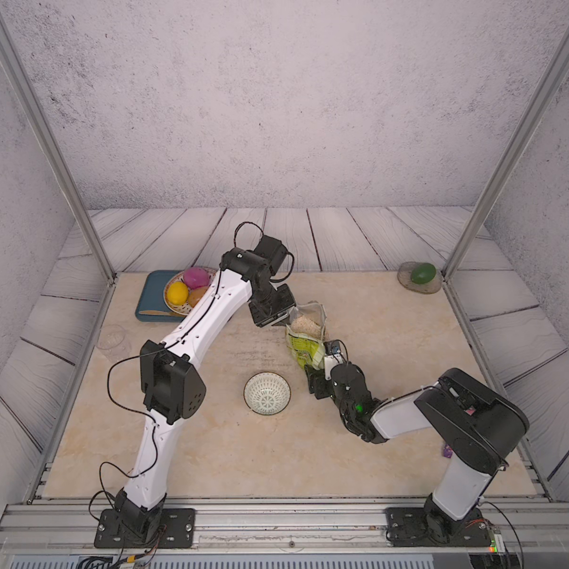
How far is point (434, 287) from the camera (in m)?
1.186
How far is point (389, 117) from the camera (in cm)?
88.5
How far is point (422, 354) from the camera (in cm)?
103.3
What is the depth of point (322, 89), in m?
0.839
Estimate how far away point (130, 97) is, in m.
0.850
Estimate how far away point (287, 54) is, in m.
0.788
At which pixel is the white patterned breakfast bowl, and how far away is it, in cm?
(266, 393), 94.0 cm
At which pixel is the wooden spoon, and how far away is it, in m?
(144, 311), 1.129 m
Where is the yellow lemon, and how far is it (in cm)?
(177, 292), 111.2 cm
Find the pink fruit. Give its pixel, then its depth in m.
(195, 277), 1.131 m
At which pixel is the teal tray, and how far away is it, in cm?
(151, 297), 116.0 cm
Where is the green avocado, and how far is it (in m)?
(423, 273), 1.181 m
